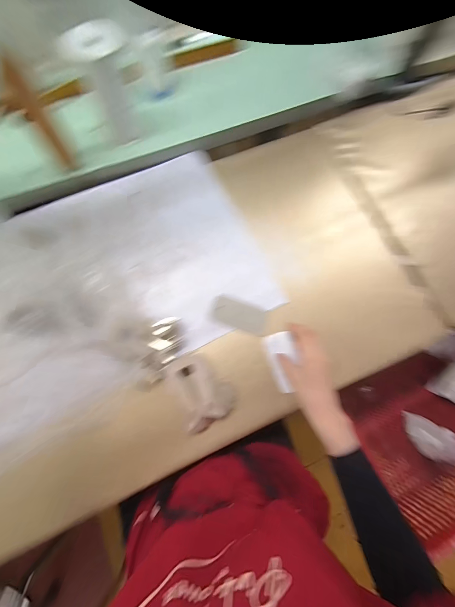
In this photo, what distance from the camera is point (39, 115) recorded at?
0.431 metres

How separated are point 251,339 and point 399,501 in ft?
2.102

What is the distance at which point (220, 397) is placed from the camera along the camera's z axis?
1.392 feet

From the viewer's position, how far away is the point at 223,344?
1.565 feet

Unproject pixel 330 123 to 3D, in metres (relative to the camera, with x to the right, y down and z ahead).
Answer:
(0.237, -0.413, 0.605)

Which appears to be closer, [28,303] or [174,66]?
[28,303]

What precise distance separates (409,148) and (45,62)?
0.768m

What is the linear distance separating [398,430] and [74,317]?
873 millimetres

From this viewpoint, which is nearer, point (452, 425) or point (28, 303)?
point (28, 303)

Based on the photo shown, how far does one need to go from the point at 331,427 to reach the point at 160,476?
0.277 metres

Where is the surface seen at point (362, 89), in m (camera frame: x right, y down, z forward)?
(0.303, -0.483, 0.595)

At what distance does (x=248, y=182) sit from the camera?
558 mm

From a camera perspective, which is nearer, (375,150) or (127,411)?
(127,411)

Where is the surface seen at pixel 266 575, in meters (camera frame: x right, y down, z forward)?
(0.031, 0.216, 0.210)

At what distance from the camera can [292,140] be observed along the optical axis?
593 mm

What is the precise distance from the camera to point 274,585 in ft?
0.663

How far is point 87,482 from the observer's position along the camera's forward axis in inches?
15.63

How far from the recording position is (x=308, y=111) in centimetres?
59.8

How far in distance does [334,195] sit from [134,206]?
416 mm

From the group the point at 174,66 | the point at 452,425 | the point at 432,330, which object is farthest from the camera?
the point at 452,425

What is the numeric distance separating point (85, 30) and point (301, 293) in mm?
559

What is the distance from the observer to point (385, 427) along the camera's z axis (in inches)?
29.53

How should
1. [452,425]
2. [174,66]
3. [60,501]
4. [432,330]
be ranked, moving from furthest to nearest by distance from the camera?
1. [452,425]
2. [174,66]
3. [432,330]
4. [60,501]
